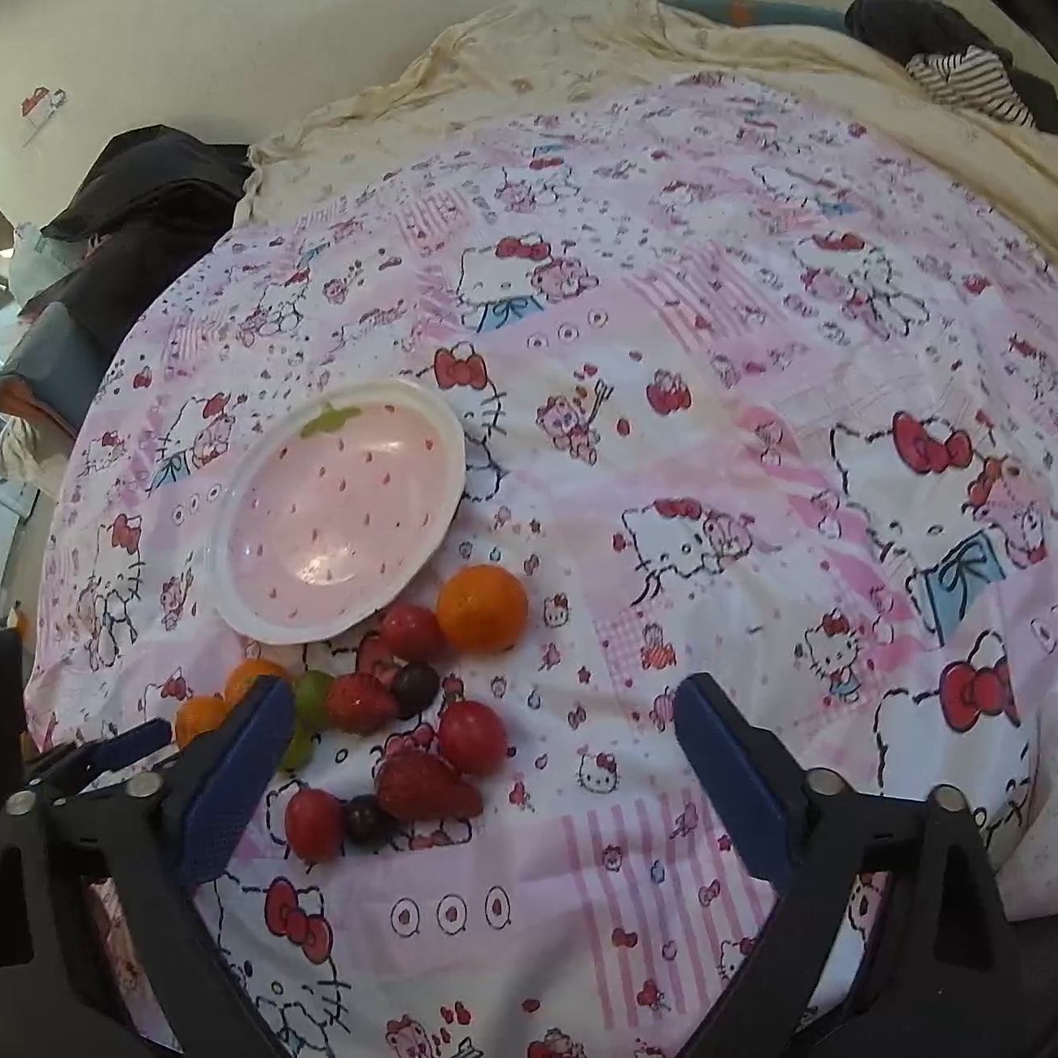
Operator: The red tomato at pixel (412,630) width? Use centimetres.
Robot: 3.4 centimetres.
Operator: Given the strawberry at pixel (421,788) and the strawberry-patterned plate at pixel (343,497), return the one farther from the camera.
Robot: The strawberry-patterned plate.
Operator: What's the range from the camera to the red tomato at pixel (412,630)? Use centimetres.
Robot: 24.2 centimetres.
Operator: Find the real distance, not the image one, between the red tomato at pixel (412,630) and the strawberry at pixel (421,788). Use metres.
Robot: 0.079 metres.
